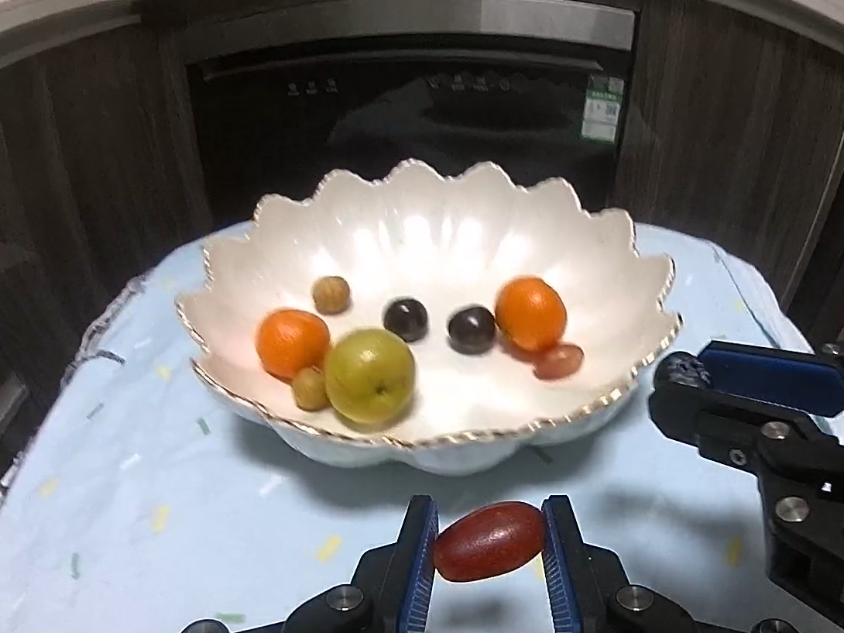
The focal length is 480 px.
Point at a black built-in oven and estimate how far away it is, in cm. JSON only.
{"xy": [409, 93], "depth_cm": 49.5}
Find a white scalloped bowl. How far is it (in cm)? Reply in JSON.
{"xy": [416, 233], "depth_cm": 35.7}
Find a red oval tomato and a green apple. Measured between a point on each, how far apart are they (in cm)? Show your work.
Red oval tomato: at (489, 541), depth ~ 11.1 cm
Green apple: at (368, 374), depth ~ 22.0 cm
Difference in the image plane ~ 7.2 cm
Depth difference = 22.0 - 11.1 = 10.9 cm
Distance = sqrt(difference in the image plane**2 + depth difference**2) = sqrt(7.2**2 + 10.9**2) = 13.1 cm
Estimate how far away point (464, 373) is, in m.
0.276
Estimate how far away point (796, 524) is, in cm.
7.5
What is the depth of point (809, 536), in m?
0.071
